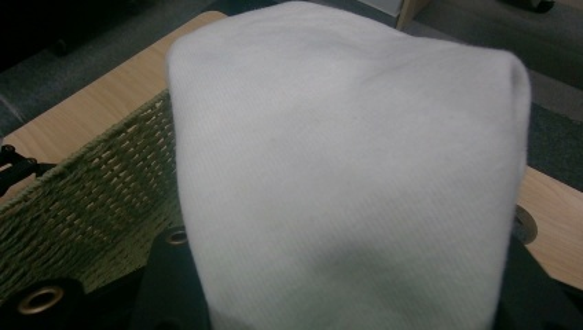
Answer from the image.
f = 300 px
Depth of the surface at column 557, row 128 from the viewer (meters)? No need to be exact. 1.13
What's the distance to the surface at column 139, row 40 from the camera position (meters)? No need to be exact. 1.52
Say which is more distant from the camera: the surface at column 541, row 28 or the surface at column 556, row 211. surface at column 541, row 28
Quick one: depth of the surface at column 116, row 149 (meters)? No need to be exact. 0.25
